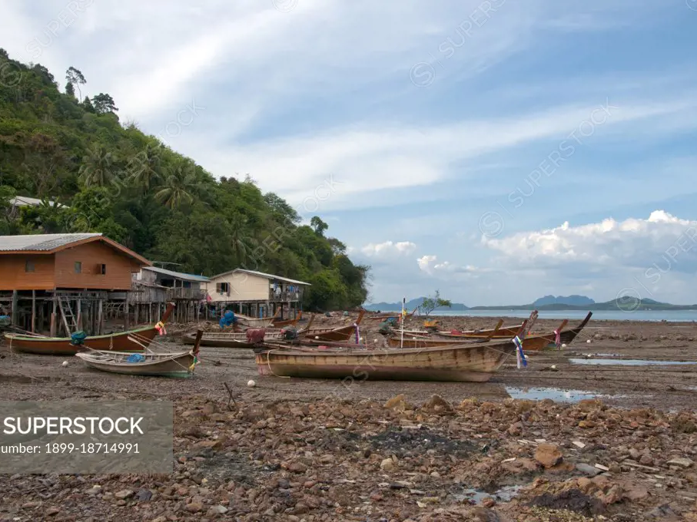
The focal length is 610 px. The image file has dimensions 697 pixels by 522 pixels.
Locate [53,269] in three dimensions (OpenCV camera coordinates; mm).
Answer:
(-13468, 370, 27778)

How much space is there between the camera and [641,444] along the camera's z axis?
9.42 m

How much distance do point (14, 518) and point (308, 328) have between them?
2255 cm

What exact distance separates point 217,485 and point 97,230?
4432 centimetres

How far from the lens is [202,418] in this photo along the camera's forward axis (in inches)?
408

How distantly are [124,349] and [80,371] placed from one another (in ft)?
13.5

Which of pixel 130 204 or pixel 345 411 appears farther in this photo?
pixel 130 204

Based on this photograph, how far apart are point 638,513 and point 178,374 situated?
14.5 meters

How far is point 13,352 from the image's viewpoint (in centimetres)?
2509

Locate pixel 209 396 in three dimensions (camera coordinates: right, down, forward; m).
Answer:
(-3.26, 3.18, 14.30)

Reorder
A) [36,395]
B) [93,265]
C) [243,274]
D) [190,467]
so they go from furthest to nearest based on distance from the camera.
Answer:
[243,274] → [93,265] → [36,395] → [190,467]

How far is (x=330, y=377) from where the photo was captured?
63.4 ft

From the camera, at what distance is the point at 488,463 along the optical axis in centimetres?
805

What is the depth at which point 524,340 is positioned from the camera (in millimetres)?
27790

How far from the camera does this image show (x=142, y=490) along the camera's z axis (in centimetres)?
670

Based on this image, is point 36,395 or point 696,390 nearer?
point 36,395

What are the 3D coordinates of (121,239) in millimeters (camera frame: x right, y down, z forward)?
(-19084, -1775, 51297)

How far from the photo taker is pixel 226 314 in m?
36.4

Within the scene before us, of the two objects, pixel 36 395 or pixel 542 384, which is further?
pixel 542 384

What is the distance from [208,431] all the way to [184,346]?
22.6 m

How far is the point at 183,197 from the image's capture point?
62.0 m

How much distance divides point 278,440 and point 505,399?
6.66m

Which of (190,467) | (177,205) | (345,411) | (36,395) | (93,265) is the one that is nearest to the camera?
(190,467)
